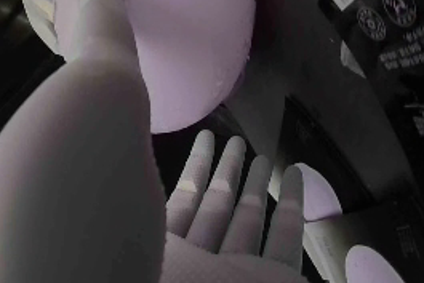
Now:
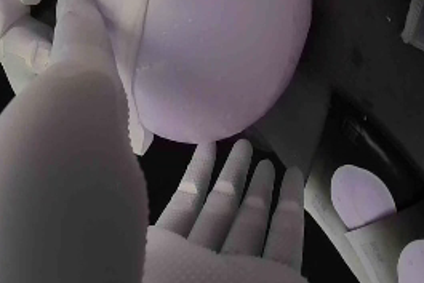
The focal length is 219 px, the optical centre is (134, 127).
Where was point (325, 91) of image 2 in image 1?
[282, 96]
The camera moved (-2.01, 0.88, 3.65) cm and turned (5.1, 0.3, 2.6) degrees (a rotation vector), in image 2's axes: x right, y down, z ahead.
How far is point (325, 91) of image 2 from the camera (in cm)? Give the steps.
Same point in image 1: (282, 96)
Lens distortion: too large to triangulate
Depth ≈ 12.7 cm
